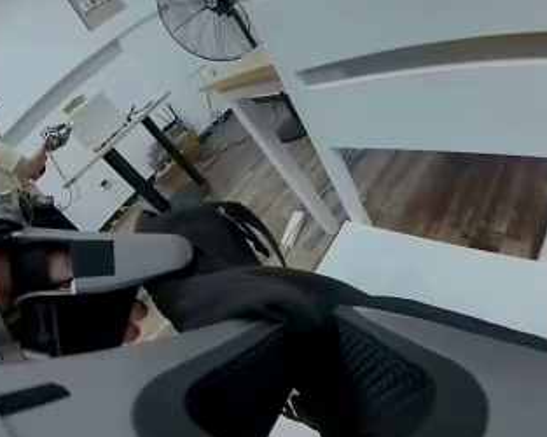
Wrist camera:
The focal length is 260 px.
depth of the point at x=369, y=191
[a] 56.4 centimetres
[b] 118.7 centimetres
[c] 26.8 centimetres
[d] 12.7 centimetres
b

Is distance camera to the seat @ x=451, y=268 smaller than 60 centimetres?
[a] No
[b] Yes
b

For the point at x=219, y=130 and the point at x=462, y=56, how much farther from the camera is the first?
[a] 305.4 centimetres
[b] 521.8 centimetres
a

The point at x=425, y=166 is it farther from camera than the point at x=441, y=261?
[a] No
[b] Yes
b

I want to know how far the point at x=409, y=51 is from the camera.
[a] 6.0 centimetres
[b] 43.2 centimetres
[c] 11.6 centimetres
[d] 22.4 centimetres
d

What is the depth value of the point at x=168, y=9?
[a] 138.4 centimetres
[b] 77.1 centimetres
a

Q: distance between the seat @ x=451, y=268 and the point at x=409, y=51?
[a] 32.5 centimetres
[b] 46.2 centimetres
a

